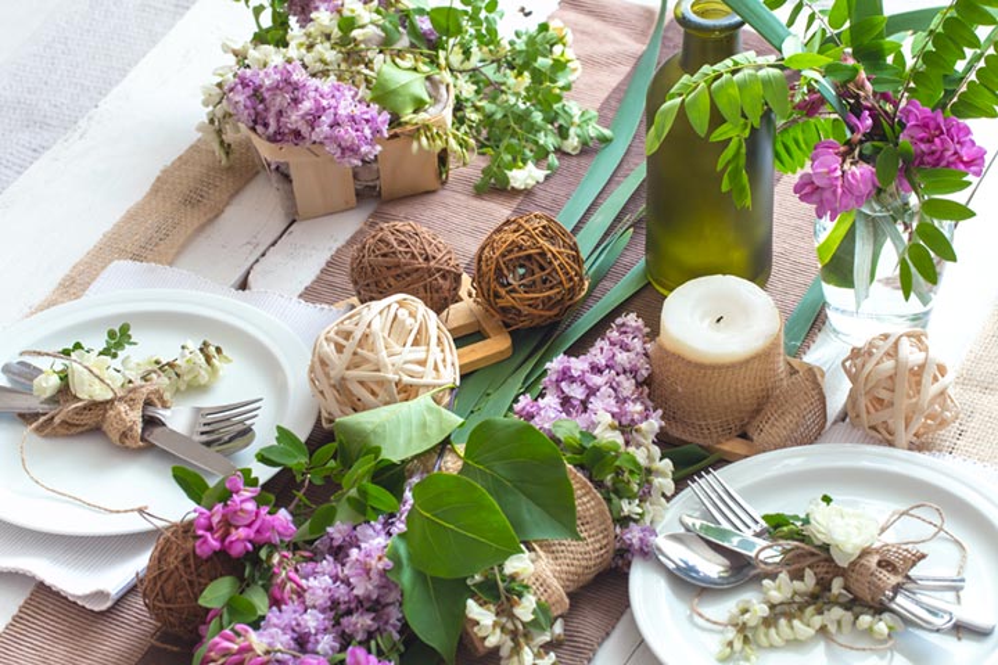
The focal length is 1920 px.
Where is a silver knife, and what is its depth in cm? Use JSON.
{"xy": [893, 601], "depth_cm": 107.7}
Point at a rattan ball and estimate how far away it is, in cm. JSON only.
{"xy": [381, 358], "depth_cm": 116.2}
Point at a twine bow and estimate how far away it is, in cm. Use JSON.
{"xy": [867, 564], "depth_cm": 107.7}
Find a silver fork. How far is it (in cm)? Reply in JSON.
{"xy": [756, 525], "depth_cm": 112.7}
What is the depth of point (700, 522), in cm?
112.3
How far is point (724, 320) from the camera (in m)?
1.20
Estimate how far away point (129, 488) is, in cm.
119.9
